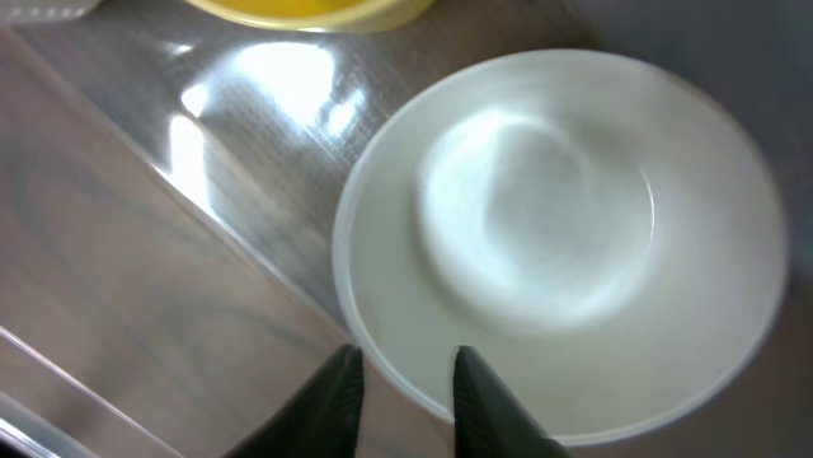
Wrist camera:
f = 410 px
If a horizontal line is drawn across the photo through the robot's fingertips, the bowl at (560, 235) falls above it.
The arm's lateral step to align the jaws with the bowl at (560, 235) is 2.3 in right.
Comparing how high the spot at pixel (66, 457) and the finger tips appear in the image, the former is lower.
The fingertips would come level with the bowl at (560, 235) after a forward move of 2.7 in.
